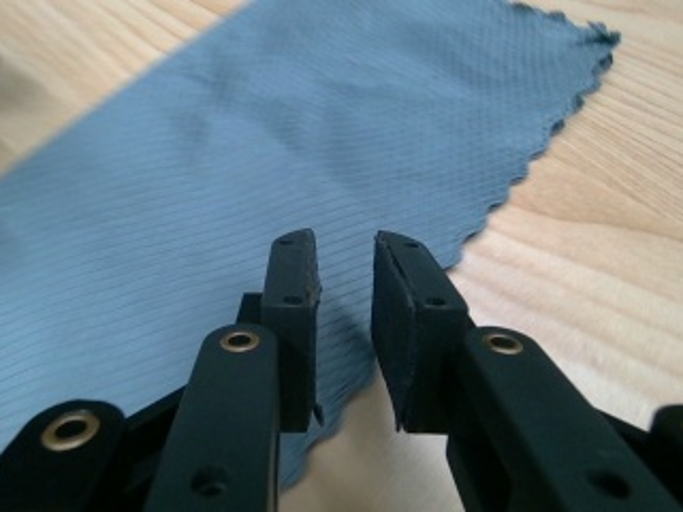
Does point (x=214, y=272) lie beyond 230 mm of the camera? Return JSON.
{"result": false}
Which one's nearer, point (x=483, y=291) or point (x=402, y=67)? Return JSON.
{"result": "point (x=483, y=291)"}
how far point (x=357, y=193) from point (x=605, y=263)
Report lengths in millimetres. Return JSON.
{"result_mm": 72}
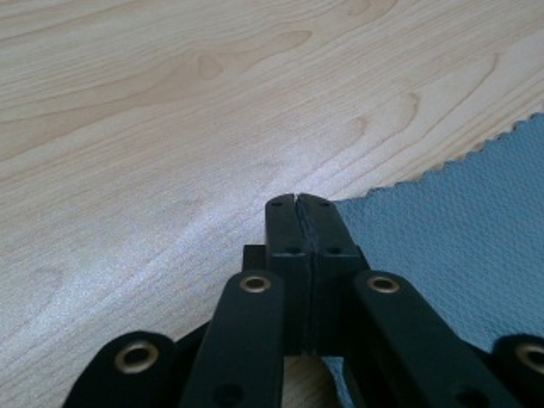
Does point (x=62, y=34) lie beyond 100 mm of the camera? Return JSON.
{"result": true}
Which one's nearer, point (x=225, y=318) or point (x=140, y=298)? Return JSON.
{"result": "point (x=225, y=318)"}
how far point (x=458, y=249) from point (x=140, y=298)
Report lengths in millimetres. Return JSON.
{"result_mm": 117}
